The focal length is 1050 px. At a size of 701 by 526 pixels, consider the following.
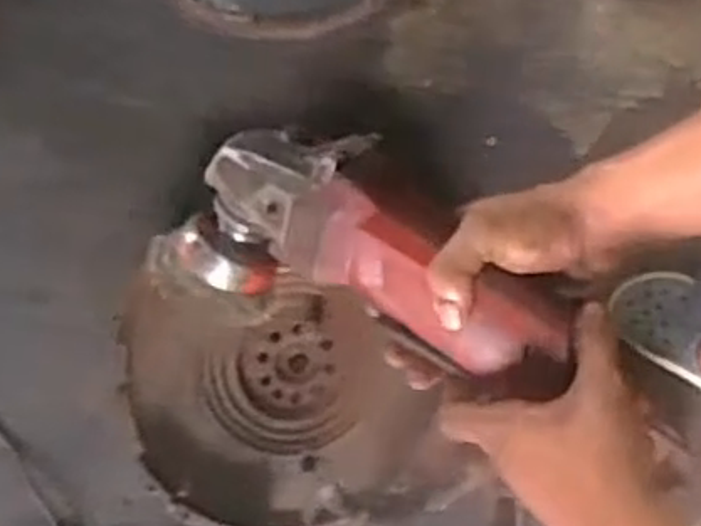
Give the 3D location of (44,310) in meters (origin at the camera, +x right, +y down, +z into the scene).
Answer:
(-0.412, 0.066, 1.585)

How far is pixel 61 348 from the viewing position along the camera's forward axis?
1.581m

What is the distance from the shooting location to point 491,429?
523mm

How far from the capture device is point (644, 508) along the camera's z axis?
463mm

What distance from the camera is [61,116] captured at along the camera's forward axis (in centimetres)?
183.2

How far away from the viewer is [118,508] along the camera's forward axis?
1577 millimetres

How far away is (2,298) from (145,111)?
0.385m

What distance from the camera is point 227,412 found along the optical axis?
4.990ft

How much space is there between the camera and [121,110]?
1.810m

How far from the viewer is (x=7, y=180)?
183.8 centimetres

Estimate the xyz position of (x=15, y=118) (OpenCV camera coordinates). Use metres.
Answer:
(-0.522, -0.235, 1.840)

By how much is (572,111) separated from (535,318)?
1091 millimetres

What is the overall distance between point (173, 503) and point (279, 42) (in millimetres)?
712

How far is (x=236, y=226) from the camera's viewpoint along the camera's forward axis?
615 millimetres

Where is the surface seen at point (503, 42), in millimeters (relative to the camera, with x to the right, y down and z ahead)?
(257, -362, 1702)

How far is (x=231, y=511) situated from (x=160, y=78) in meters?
0.720
